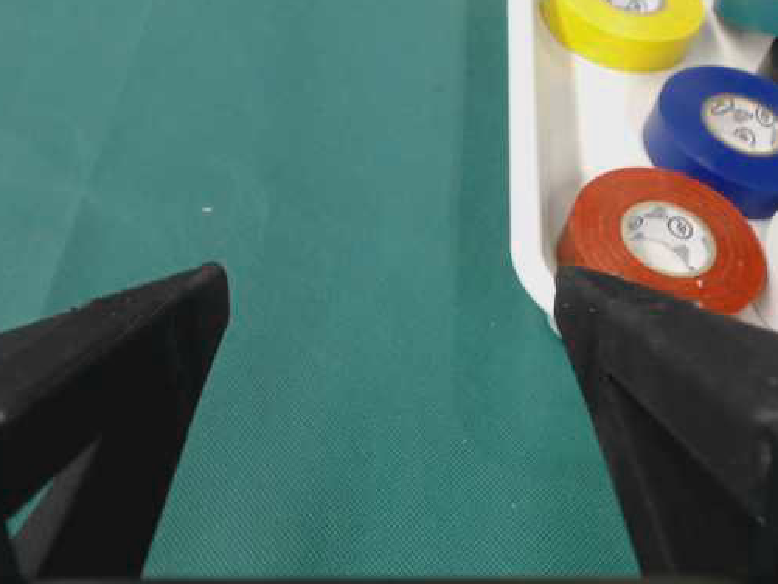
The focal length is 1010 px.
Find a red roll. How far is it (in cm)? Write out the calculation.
Location: (646, 225)
Edges: (574, 204), (764, 264)
Span in the image = sqrt((764 - 574)^2 + (264 - 204)^2) = 199 px
Physical span: about 7.2 cm
Distance = focal length * physical span / span in the image = 1010 * 7.2 / 199 = 36.5 cm
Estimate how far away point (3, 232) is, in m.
0.352
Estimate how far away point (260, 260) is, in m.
0.363
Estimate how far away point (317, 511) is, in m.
0.303
